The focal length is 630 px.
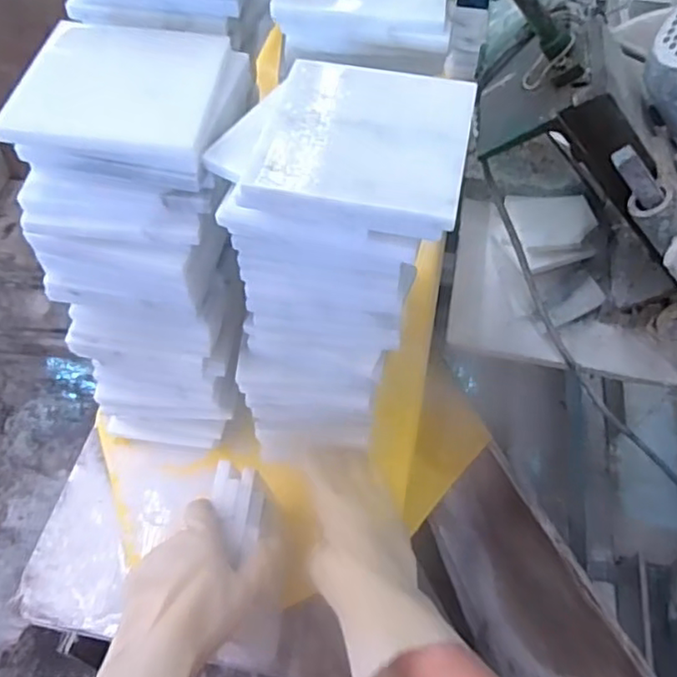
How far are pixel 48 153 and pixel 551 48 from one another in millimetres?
440

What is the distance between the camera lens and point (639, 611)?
1.05m

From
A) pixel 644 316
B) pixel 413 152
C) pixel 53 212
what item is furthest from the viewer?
pixel 644 316

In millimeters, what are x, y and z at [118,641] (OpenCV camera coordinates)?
(-140, 193, 424)

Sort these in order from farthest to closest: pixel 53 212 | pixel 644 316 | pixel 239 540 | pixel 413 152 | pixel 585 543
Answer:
1. pixel 585 543
2. pixel 644 316
3. pixel 239 540
4. pixel 53 212
5. pixel 413 152

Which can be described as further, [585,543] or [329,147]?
[585,543]

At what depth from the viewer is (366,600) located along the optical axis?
443 millimetres

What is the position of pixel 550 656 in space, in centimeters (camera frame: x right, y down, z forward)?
(29.8, 44.1, 89.9)

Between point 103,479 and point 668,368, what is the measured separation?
642 mm

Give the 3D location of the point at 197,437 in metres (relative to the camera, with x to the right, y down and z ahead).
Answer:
(-0.129, 0.089, 0.599)

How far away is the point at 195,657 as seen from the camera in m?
0.40

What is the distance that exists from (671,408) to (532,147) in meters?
1.02

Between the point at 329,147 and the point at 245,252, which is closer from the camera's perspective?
the point at 329,147

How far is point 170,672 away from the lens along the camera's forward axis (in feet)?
1.27

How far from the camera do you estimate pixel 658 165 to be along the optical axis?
0.57 metres

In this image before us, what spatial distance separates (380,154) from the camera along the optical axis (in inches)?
11.78

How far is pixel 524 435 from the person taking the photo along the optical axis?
4.766 ft

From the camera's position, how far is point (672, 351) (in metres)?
0.75

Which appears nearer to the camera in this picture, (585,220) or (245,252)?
(245,252)

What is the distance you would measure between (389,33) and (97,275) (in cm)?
23.5

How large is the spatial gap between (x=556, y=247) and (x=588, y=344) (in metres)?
0.13

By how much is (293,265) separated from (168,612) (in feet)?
0.76

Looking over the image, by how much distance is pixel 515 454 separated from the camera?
1.45m
